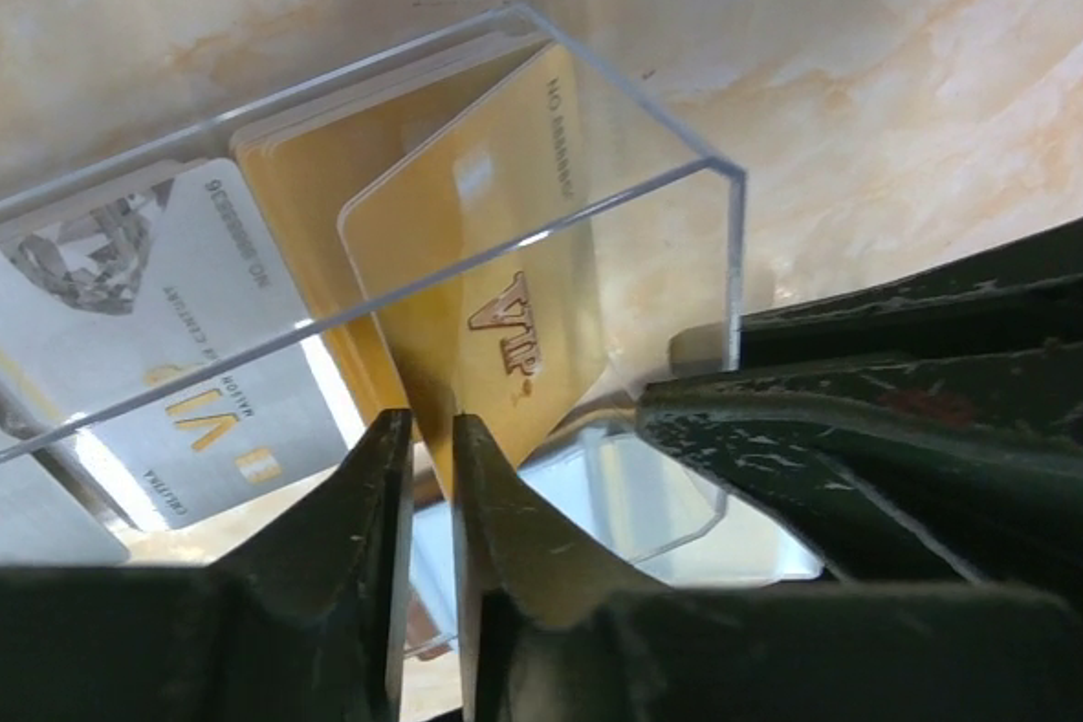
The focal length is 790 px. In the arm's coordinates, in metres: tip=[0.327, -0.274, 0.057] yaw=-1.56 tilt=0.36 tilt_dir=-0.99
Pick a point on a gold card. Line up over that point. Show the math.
Gold card: pixel (492, 336)
Spot straight below the gripper: (372, 307)
Offset right in the image ~ 0.015 m
Offset up in the image ~ 0.013 m (measured in the arm's xy plane; from this camera angle, the point appears below the landing spot)
Image right, in the arm's axes = (cos(yaw), sin(yaw)) = (cos(-1.56), sin(-1.56)) = (0.011, -1.000)
Image up, in the arm's axes = (-sin(yaw), cos(yaw)) = (1.000, 0.011)
Move = offset right * image right + offset up * image up = 0.015 * (0.011, -1.000) + 0.013 * (1.000, 0.011) = (0.013, -0.015) m
New position = tip + move = (0.327, -0.274) + (0.013, -0.015) = (0.340, -0.289) m
Distance to move = sqrt(0.013**2 + (-0.015)**2) = 0.01985 m
Lined up to begin with (within 0.02 m)? 0.01985 < 0.02, so yes
